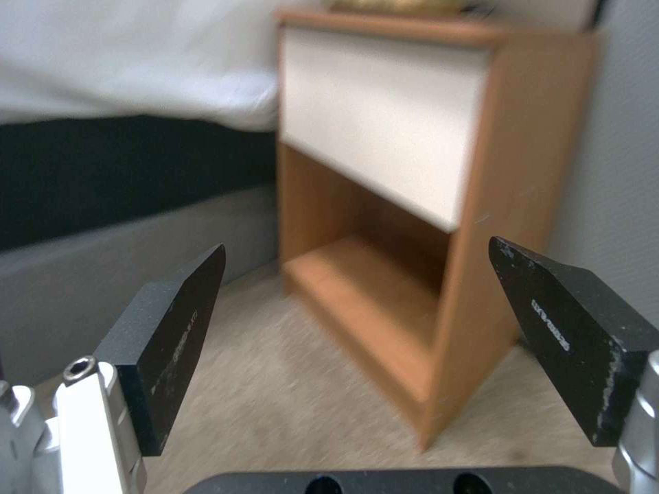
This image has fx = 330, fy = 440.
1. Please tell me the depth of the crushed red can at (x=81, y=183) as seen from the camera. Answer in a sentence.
I'd need a view that shows the crushed red can, and this one doesn't.
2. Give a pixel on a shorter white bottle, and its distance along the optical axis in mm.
The camera can't see the shorter white bottle from here.
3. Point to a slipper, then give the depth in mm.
I can't find the slipper in this picture.
4. Which one is deeper in the image, the spot at (x=82, y=32) or the spot at (x=497, y=367)? Answer in a sentence.
The spot at (x=497, y=367) is deeper.
